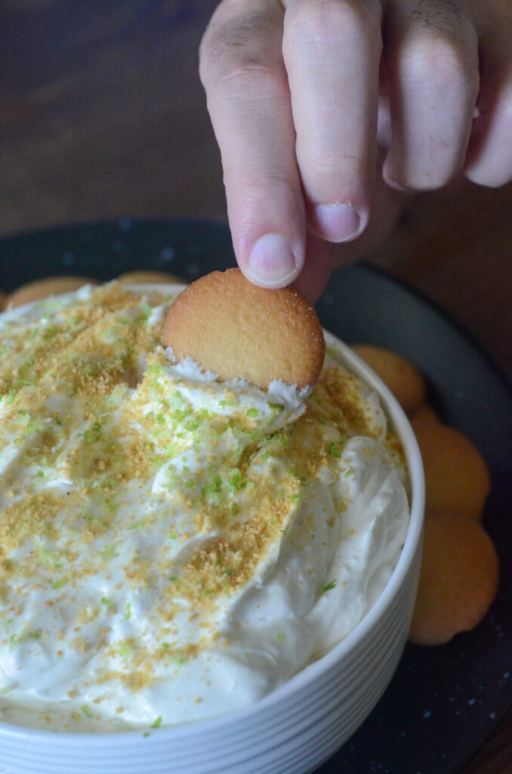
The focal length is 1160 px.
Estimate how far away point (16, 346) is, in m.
0.307
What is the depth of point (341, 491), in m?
0.279
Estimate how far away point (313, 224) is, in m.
0.288
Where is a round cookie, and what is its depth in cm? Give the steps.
Pixel: (247, 330)
Edges: (169, 309), (324, 352)
Span in the image = sqrt((324 - 169)^2 + (352 - 309)^2) = 161 px
Actual span: about 3.9 cm
Distance = focal length * actual span / span in the image = 1160 * 3.9 / 161 = 28.1 cm
